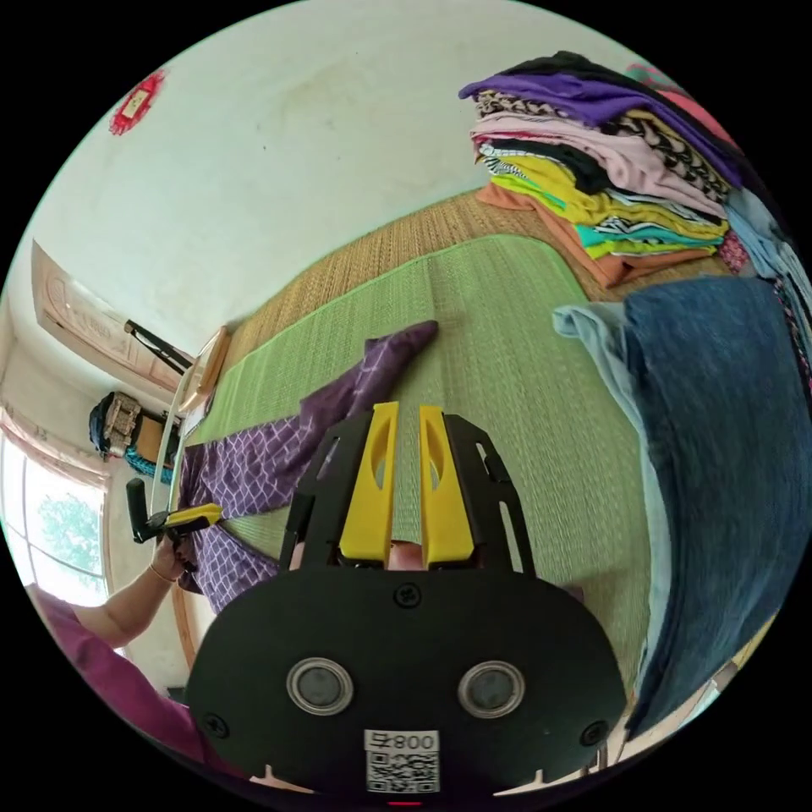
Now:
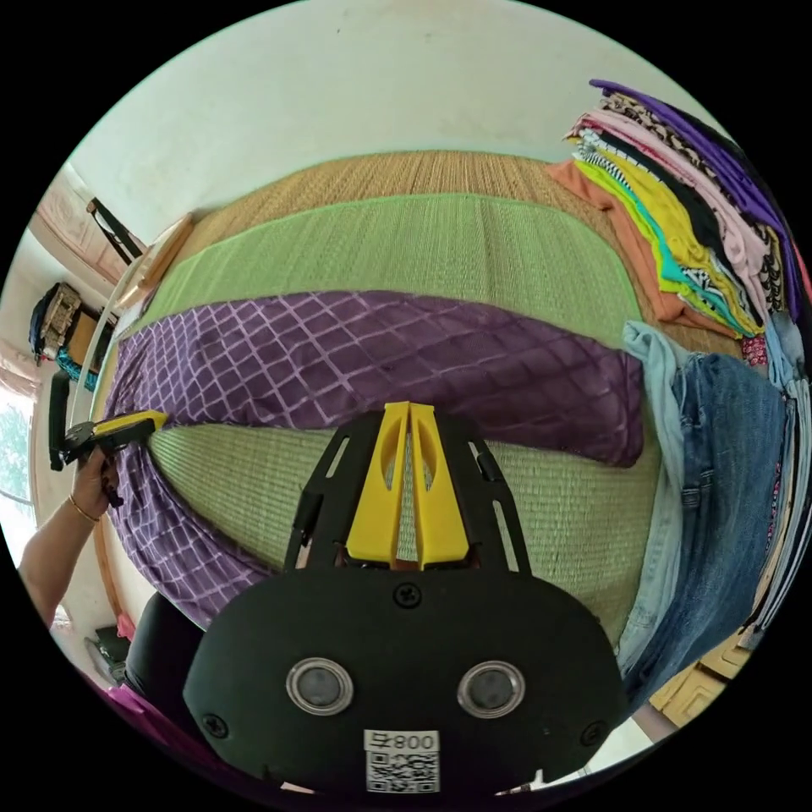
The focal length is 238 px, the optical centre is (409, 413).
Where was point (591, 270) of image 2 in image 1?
[527, 277]
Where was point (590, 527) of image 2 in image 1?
[564, 506]
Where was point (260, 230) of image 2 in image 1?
[282, 336]
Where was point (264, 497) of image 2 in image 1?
hidden
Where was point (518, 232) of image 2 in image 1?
[459, 275]
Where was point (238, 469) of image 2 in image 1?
hidden
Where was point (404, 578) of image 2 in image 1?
on the gripper
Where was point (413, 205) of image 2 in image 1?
[380, 286]
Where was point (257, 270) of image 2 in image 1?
[288, 369]
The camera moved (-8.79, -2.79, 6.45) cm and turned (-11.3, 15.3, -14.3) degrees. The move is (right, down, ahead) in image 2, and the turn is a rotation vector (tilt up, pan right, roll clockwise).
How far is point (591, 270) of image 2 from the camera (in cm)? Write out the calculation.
In image 1: (527, 277)
Lens distortion: too large to triangulate
Depth by eye ≈ 21.1 cm
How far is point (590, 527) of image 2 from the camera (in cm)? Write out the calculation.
In image 1: (564, 506)
Lens distortion: too large to triangulate
Depth by eye ≈ 15.2 cm
